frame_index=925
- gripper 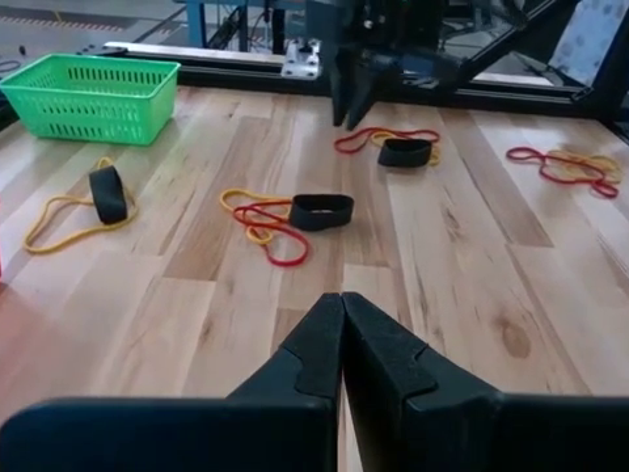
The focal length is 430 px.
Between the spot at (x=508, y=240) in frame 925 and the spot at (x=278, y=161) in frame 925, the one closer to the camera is the spot at (x=508, y=240) in frame 925.
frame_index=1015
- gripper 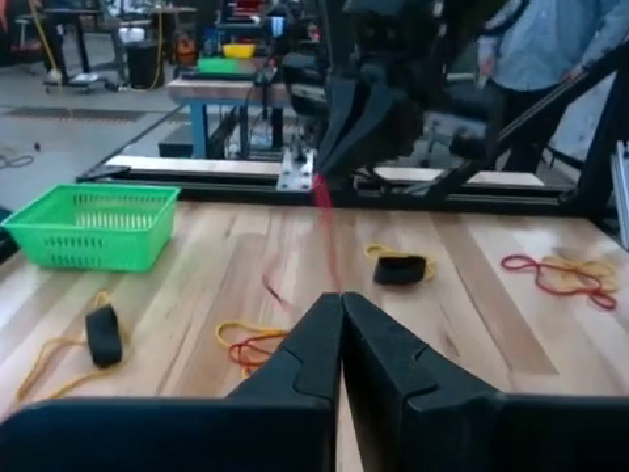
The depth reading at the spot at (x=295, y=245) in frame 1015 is 51.0 centimetres.
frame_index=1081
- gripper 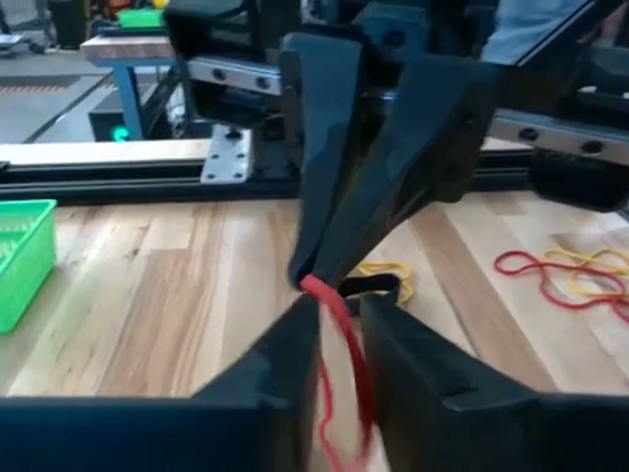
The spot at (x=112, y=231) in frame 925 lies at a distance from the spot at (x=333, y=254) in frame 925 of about 17.2 centimetres.
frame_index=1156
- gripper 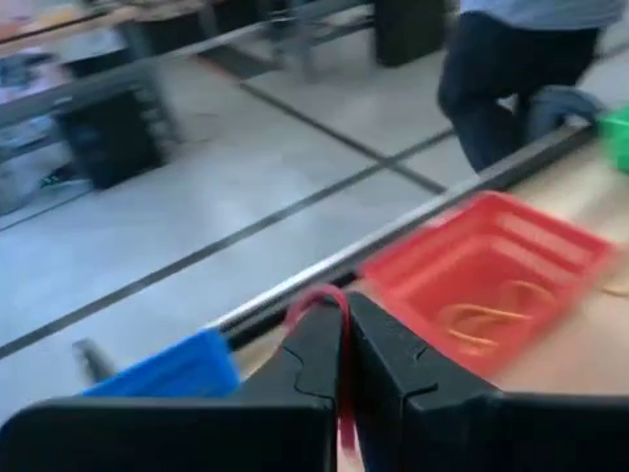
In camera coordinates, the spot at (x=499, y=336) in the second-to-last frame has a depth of 31.0 centimetres.
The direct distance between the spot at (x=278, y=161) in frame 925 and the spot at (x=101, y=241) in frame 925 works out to 18.9 centimetres.
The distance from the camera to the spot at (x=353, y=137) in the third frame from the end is 30.0 centimetres.
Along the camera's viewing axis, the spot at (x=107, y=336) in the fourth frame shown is 165.0 centimetres out.
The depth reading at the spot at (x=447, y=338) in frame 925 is 26.7 centimetres.
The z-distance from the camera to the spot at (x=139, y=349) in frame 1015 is 34.6 centimetres.
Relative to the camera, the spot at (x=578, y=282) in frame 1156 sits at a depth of 30.1 centimetres.
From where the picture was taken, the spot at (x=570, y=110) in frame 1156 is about 54.3 centimetres away.
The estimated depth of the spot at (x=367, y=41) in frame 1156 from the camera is 424.4 centimetres.
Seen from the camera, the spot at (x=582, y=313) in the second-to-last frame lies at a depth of 32.9 centimetres.
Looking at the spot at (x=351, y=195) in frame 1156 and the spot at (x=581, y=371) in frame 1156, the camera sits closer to the spot at (x=581, y=371) in frame 1156.
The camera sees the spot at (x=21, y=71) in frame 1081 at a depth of 428.2 centimetres.
